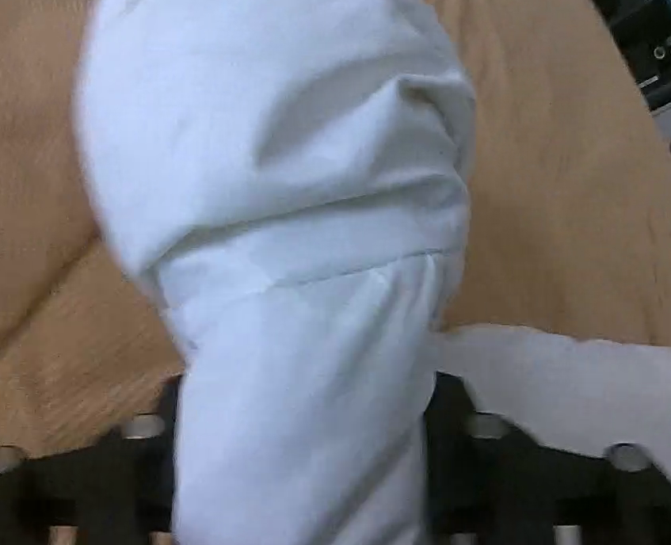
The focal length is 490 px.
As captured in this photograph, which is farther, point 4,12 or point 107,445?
point 4,12

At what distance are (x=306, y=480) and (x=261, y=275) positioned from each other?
0.037 m

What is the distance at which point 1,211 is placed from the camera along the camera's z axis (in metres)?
0.140

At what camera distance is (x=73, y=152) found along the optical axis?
0.159m

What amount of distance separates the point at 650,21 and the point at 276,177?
5.347 ft

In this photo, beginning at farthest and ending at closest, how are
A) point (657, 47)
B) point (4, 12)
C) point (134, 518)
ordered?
point (657, 47), point (4, 12), point (134, 518)

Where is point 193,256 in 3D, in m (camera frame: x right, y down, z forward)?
(-0.027, -0.003, 0.089)

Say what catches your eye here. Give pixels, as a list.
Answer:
- white puffy jacket (276, 165)

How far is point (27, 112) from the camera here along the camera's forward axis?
5.81 inches

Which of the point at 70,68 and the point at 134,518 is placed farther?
the point at 70,68

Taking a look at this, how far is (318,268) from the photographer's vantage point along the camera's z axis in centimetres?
8.7

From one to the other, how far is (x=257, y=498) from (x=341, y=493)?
0.044 feet

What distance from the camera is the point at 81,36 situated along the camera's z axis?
0.163 metres

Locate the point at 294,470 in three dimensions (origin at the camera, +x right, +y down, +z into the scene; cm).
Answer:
(-0.6, 3.2, 7.4)

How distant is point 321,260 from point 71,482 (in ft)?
0.198

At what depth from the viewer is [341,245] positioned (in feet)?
0.288

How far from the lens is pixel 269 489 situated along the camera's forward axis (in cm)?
7.3

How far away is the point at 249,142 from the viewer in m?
0.081
